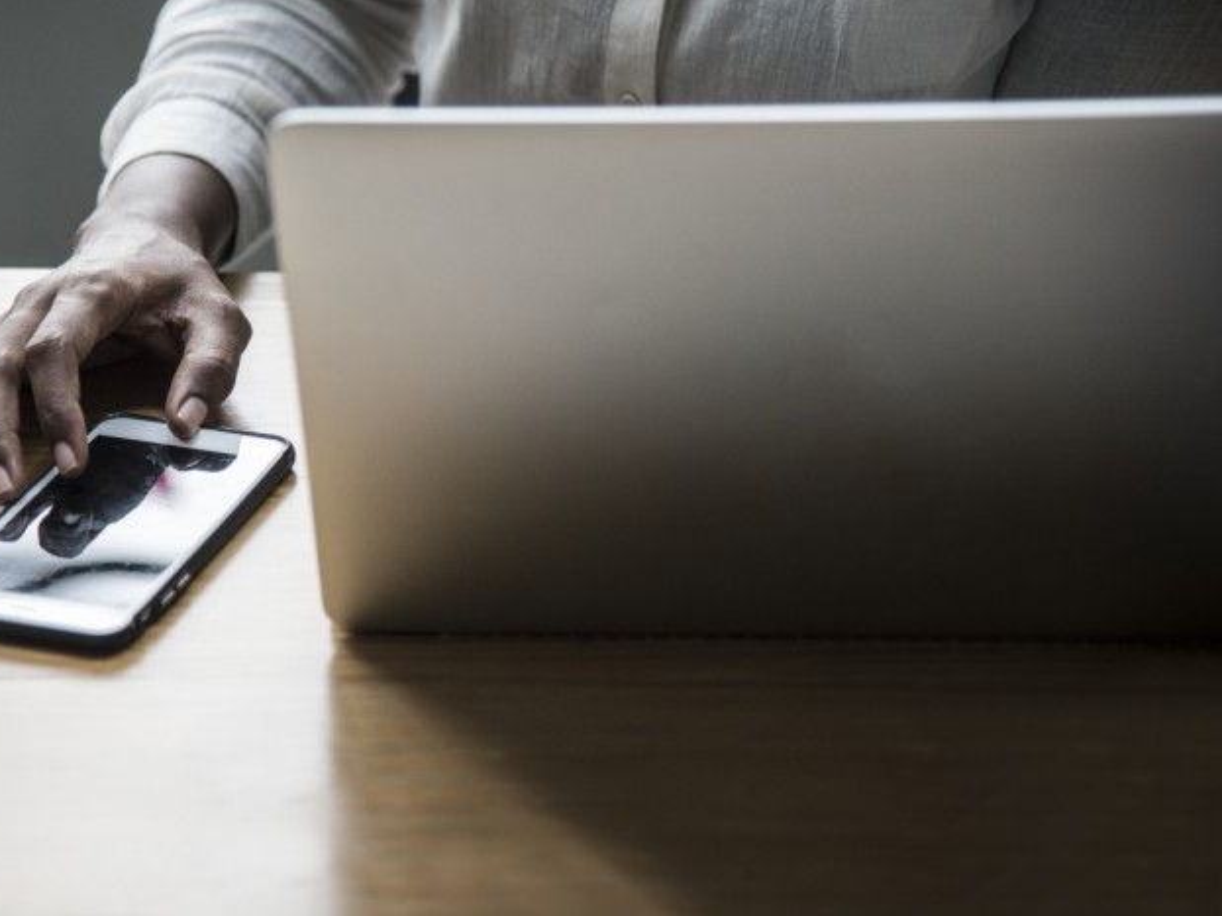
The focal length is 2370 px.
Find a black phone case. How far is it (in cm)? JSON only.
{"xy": [152, 607], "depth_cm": 81.3}
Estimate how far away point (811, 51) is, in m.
1.065
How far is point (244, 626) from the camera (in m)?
0.814
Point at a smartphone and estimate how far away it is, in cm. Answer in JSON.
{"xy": [108, 536], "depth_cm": 85.0}
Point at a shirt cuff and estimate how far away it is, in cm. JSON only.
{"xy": [203, 146], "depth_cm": 109.9}
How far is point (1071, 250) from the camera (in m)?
0.707
